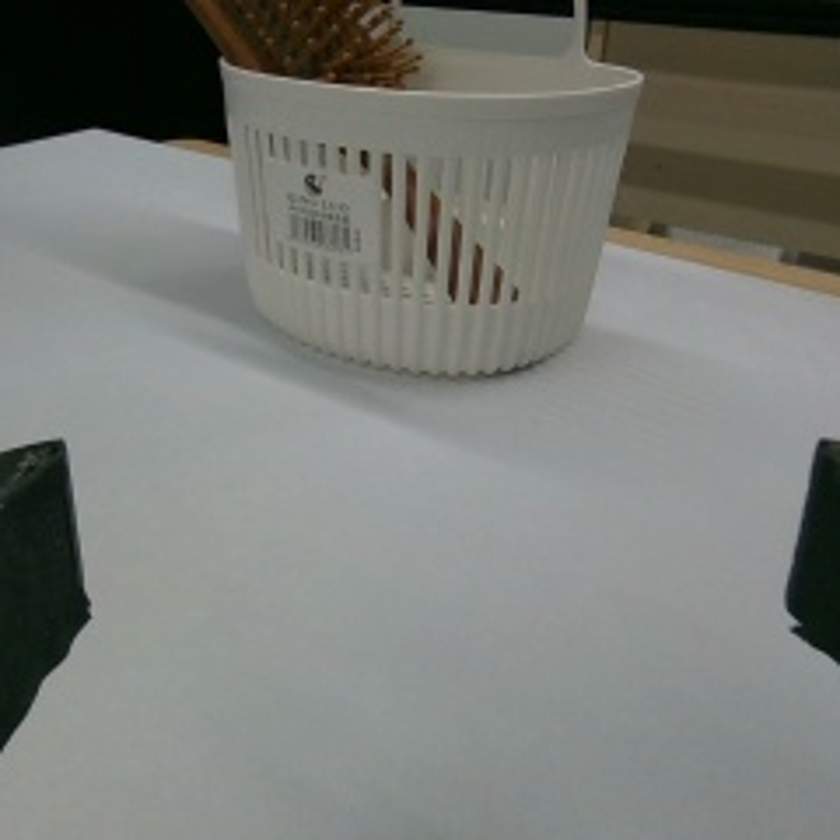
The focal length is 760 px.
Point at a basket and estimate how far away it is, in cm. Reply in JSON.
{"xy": [425, 194], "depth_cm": 25.0}
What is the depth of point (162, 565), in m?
0.203
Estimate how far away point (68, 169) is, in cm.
53.2
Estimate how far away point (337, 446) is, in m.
0.252
